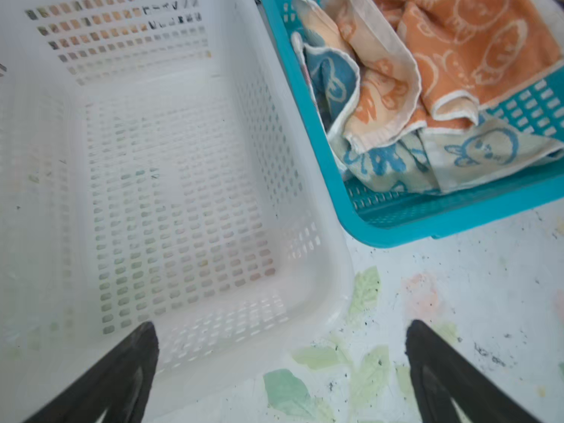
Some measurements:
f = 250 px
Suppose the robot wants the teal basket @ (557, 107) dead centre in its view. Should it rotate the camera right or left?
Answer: right
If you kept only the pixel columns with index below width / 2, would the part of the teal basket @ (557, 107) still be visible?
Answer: no
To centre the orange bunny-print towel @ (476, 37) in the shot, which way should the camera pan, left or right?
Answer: right
